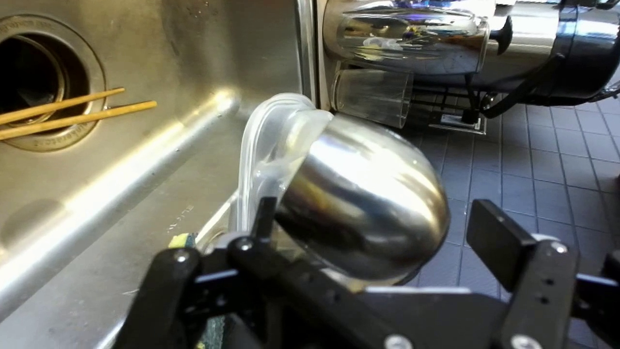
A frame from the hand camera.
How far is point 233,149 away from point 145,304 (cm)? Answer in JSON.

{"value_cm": 37.4}

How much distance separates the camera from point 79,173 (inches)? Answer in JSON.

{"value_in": 14.0}

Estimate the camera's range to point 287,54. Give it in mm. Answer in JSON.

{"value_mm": 456}

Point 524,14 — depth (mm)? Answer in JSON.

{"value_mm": 520}

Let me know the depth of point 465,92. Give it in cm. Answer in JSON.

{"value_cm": 64.1}

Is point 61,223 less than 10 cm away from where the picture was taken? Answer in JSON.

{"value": false}

